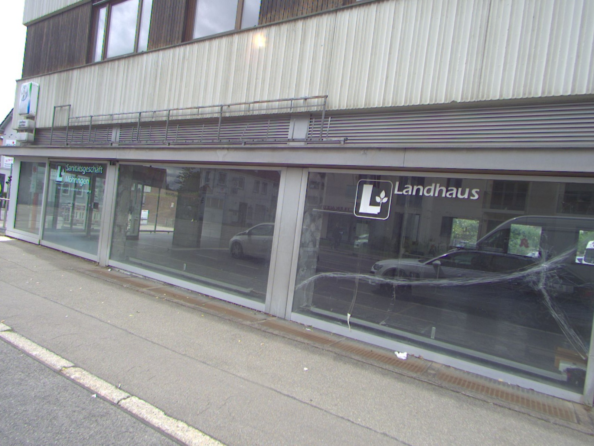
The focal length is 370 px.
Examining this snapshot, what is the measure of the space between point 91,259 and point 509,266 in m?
13.5

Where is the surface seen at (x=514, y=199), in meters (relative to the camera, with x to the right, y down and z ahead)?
(7.89, -0.82, 13.46)

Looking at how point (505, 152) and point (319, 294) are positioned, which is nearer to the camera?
point (505, 152)

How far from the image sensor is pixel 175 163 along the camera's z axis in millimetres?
7094

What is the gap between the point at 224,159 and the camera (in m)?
6.01

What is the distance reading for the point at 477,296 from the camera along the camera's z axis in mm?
10377

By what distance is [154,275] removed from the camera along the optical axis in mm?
7279

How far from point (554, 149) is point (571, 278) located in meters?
11.3

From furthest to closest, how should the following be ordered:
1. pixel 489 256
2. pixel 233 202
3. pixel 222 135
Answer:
pixel 489 256, pixel 233 202, pixel 222 135

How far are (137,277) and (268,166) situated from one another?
12.5ft

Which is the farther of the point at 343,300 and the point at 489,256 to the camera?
the point at 489,256

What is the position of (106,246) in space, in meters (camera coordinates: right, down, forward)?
(-4.31, 0.51, 8.19)

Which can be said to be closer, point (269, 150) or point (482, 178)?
point (482, 178)

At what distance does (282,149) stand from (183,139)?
261cm

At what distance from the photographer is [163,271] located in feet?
24.4

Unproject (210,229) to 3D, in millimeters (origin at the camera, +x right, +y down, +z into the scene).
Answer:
(-4735, 374, 19891)

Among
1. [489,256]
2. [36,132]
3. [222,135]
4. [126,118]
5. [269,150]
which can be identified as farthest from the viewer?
[489,256]

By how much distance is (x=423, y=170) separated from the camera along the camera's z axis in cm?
460

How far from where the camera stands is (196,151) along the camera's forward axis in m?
6.36

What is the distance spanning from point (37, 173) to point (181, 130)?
6023mm

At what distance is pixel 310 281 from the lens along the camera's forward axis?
5.57 m

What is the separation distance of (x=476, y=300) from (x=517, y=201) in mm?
5918

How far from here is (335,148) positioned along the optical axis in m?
4.93
